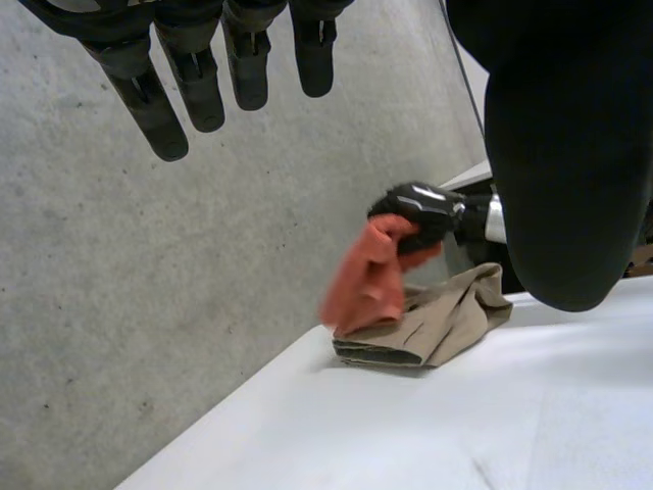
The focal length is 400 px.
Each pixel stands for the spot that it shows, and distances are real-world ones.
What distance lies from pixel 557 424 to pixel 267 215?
703mm

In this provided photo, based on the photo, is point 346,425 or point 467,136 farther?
point 467,136

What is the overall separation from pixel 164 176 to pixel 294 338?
442 millimetres

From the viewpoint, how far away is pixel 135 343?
63.8 centimetres

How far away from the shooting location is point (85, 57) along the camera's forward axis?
0.672m

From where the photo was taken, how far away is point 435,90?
6.573 feet

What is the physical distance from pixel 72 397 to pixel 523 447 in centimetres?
57.1

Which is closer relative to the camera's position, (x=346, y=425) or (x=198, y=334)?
(x=346, y=425)

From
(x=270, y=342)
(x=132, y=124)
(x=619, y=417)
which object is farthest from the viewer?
(x=270, y=342)

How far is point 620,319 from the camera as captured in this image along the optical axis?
0.497 m

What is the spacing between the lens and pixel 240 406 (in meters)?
0.677

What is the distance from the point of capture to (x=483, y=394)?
455mm

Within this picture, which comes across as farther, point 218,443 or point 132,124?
point 132,124

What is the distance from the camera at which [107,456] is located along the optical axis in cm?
57.5

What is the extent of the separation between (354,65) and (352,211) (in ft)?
1.859

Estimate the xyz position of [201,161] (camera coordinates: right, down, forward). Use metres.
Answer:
(-0.256, -0.177, 0.814)

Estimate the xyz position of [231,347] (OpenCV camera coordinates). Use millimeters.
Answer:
(-187, 193, 778)

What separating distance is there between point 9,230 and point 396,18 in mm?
1771

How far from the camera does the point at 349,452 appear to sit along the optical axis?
1.451ft

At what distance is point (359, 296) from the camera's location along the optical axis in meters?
0.595

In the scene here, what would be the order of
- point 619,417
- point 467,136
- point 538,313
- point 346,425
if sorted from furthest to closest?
1. point 467,136
2. point 538,313
3. point 346,425
4. point 619,417

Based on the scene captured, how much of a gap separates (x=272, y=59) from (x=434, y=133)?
1039 millimetres

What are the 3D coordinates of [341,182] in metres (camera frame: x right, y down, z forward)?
(0.041, -0.197, 1.191)
